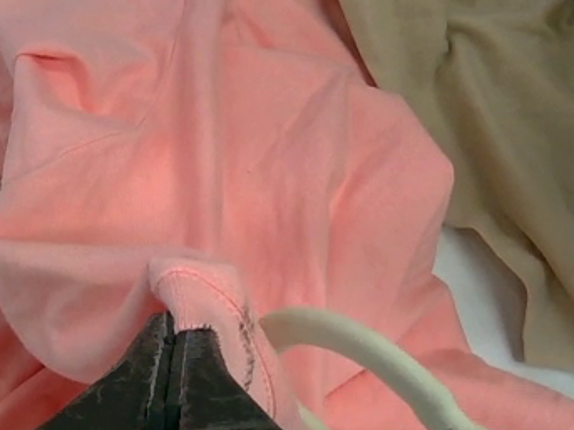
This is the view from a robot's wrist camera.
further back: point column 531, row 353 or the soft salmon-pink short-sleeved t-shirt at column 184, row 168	point column 531, row 353
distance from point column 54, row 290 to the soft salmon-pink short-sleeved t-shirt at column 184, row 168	3.9 in
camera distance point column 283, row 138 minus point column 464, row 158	-3.3 in
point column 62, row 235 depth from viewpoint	8.8 in
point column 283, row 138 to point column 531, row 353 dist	7.1 in
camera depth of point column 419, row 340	12.8 in
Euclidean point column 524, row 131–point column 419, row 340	5.2 in
